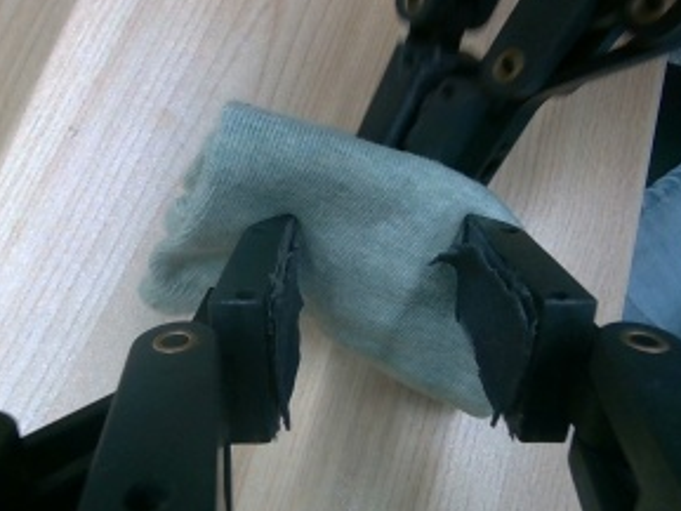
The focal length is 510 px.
the wooden table near (x=22, y=182) distance from lens (mm): 139
the spot at (x=639, y=17) depth (mm): 76
larger camera distance the spot at (x=573, y=5) or the spot at (x=340, y=128): spot at (x=340, y=128)
farther target (the spot at (x=166, y=123), the spot at (x=203, y=474)): spot at (x=166, y=123)
sensor-to-spot at (x=422, y=168) distance (mm): 85
the spot at (x=467, y=102) depth from viewpoint (mm): 92
